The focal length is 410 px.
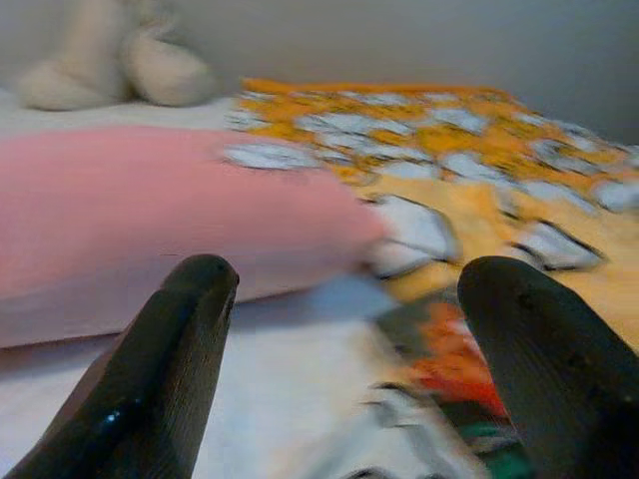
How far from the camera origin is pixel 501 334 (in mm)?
86

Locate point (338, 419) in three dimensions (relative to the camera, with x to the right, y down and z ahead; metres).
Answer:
(0.011, 0.118, 0.265)

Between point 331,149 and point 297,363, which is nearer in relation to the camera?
point 297,363

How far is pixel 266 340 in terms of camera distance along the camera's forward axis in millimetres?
328

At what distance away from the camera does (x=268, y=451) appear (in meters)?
0.249

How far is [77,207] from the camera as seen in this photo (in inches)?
10.88

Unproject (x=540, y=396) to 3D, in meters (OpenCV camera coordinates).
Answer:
(0.039, 0.028, 0.073)

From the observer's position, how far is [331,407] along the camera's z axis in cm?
27.5

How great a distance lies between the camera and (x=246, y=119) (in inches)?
35.19

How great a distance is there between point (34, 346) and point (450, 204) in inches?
16.27

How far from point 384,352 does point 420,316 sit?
0.041m

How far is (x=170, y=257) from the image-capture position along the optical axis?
28.0cm

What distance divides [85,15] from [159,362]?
3.849 ft

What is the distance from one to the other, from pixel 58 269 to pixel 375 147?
587mm

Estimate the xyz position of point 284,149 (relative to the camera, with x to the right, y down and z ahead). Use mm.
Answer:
(-34, -79, 368)

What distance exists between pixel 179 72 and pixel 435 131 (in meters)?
0.626

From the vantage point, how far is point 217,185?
30.3 cm

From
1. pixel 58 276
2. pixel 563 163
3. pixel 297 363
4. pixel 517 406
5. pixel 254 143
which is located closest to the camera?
pixel 517 406

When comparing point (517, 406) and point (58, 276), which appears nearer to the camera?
point (517, 406)

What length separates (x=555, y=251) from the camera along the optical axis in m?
0.352

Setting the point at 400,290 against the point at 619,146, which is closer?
the point at 400,290

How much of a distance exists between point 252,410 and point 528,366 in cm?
23.4

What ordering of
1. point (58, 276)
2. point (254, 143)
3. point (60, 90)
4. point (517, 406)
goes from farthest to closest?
1. point (60, 90)
2. point (254, 143)
3. point (58, 276)
4. point (517, 406)
